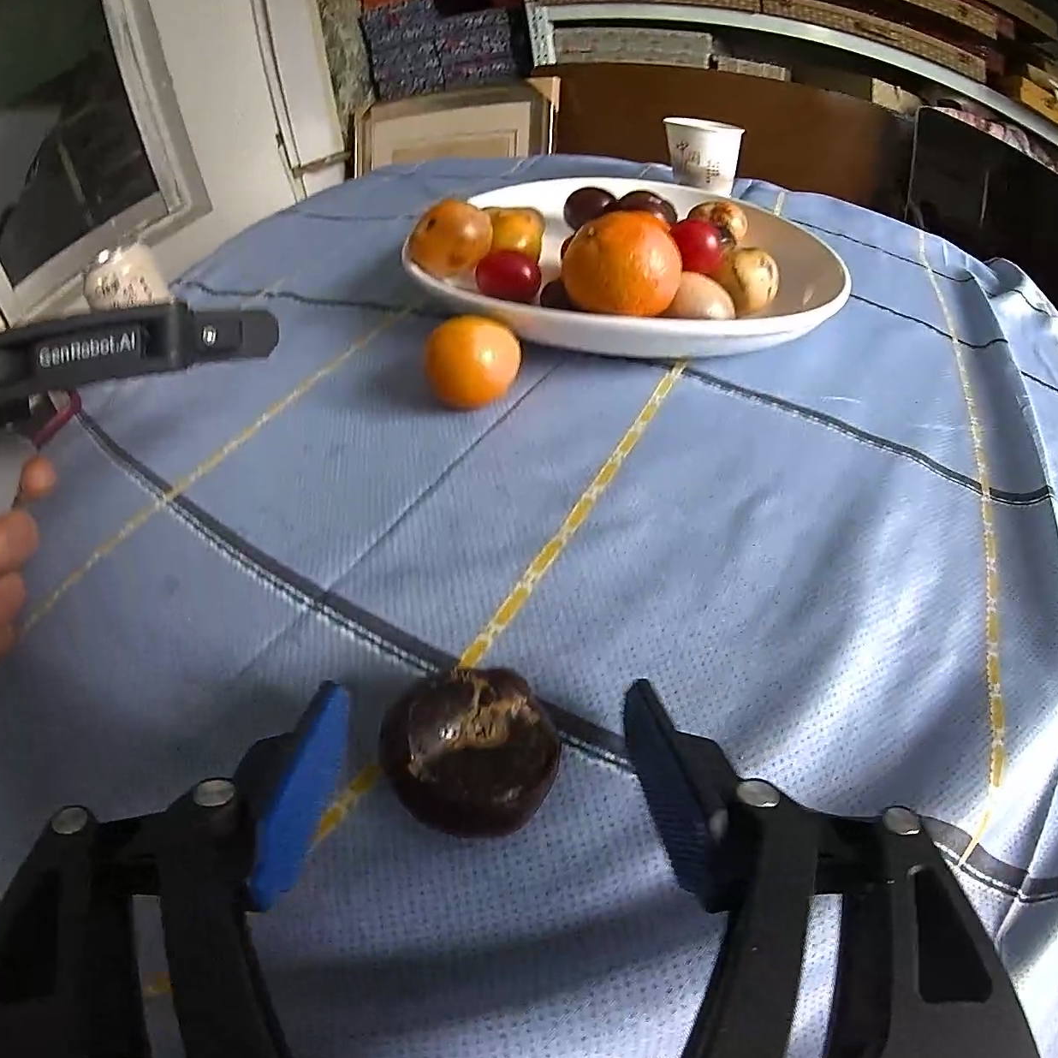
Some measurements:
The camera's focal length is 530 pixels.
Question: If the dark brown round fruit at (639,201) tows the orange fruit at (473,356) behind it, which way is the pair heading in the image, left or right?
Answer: right

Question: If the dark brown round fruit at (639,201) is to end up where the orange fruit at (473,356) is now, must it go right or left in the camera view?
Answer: left

